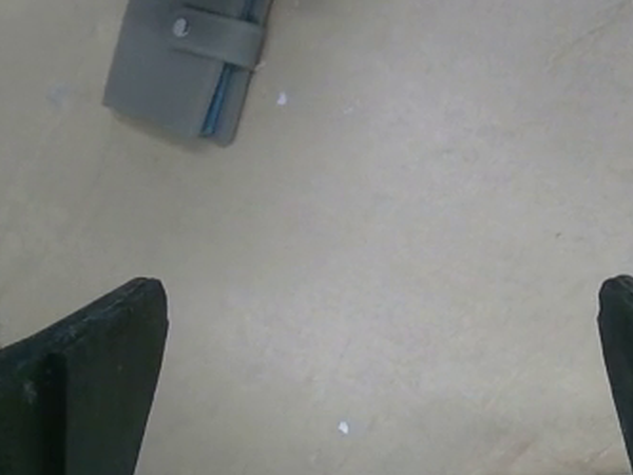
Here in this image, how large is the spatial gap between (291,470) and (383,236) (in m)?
0.13

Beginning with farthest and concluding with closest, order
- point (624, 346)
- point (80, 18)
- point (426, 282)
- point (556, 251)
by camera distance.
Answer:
point (80, 18), point (426, 282), point (556, 251), point (624, 346)

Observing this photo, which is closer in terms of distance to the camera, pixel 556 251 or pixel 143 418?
pixel 143 418

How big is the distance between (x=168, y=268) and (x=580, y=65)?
9.28 inches

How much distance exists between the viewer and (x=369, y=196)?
14.02 inches

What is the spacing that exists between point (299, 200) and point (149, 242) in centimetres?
9.5

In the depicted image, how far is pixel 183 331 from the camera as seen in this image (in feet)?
1.34

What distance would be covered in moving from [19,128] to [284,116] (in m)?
0.18

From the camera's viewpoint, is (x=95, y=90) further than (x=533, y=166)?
Yes

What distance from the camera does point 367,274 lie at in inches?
14.08

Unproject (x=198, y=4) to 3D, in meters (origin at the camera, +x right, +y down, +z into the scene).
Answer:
(-0.058, -0.116, 0.376)

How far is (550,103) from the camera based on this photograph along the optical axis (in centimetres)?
31.6

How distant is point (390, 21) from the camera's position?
1.145ft

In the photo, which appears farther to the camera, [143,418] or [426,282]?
[426,282]

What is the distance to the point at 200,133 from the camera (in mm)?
385

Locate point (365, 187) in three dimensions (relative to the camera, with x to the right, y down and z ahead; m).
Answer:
(0.024, -0.024, 0.357)

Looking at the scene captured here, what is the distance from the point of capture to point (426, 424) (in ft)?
1.14

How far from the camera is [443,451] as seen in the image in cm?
34.2

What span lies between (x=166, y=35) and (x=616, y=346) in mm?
306

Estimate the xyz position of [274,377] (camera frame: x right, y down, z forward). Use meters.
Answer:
(-0.020, 0.070, 0.383)

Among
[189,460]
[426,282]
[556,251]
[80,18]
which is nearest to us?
[556,251]

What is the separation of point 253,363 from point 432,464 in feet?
0.34

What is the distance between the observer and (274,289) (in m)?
0.38
